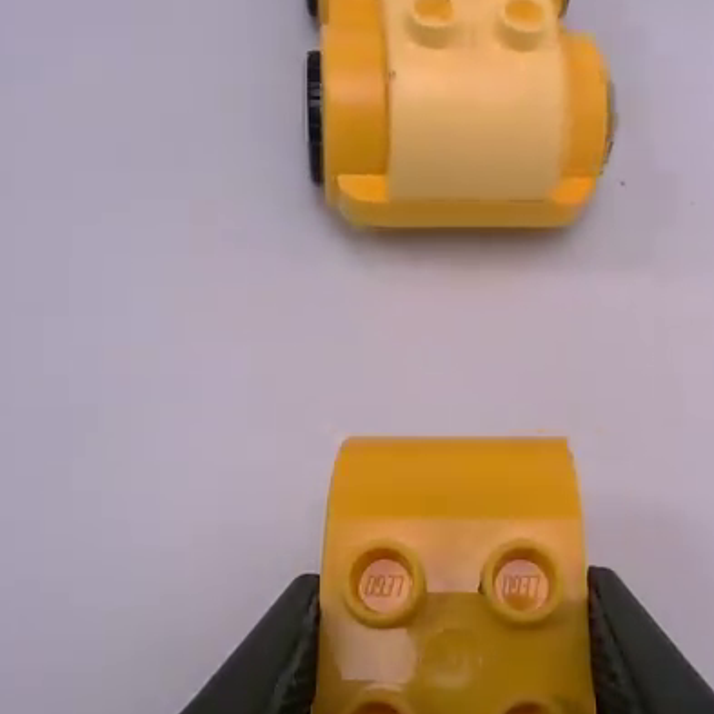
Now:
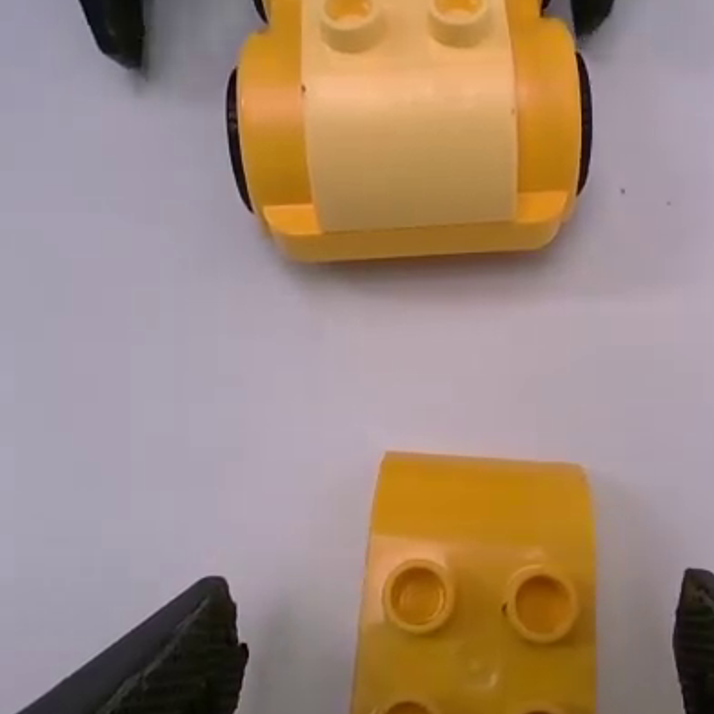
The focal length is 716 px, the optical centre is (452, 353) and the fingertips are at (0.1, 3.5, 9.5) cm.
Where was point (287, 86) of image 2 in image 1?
[369, 72]
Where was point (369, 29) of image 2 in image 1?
[450, 29]
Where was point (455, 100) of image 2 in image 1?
[518, 95]
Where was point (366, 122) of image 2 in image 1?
[443, 107]
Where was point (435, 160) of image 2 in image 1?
[495, 144]
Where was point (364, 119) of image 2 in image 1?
[442, 104]
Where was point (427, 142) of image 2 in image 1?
[491, 128]
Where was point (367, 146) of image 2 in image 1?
[442, 128]
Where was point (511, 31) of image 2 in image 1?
[559, 40]
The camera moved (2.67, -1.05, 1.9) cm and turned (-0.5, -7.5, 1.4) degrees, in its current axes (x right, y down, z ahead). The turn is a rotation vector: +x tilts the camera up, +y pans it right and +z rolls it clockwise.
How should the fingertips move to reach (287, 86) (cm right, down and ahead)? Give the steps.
In image 1: (369, 72)
Lens distortion: small
With the camera's turn undone = (369, 72) rotated by (0.5, 7.5, -1.4) degrees = (456, 68)
Parallax in x = 456 − 287 = 169 px
Pixels from centre = 456 − 452 = 4 px
Depth = (focal length × move right − pixels from centre × move ahead) / parallax = (716 × 2.67 − 4 × 1.9) / 169 = (1911.72 − 7.6) / 169 = 1904.12 / 169 = 11.3 cm
Right of the camera = (x − centre x) × depth / focal length = (287 − 452) × 11.3 / 716 = -2.6 cm
Down from the camera = (y − centre y) × depth / focal length = (86 − 353) × 11.3 / 716 = -4.2 cm
Offset = (right, down, depth) − fingertips = (-2.6, -4.2, 11.3) − (0.1, 3.5, 9.5) = (-2.7, -7.7, 1.8) cm
Would the fingertips close on that exact spot? no
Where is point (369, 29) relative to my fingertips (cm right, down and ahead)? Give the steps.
In image 1: (450, 29)
Lens distortion: small
With the camera's turn undone = (450, 29) rotated by (0.5, 7.5, -1.4) degrees = (536, 18)
Parallax in x = 536 − 369 = 167 px
Pixels from centre = 536 − 452 = 84 px
Depth = (focal length × move right − pixels from centre × move ahead) / parallax = (716 × 2.67 − 84 × 1.9) / 167 = (1911.72 − 159.6) / 167 = 1752.12 / 167 = 10.5 cm
Right of the camera = (x − centre x) × depth / focal length = (369 − 452) × 10.5 / 716 = -1.2 cm
Down from the camera = (y − centre y) × depth / focal length = (29 − 353) × 10.5 / 716 = -4.8 cm
Offset = (right, down, depth) − fingertips = (-1.2, -4.8, 10.5) − (0.1, 3.5, 9.5) = (-1.3, -8.3, 1.0) cm
Would the fingertips close on that exact spot? no
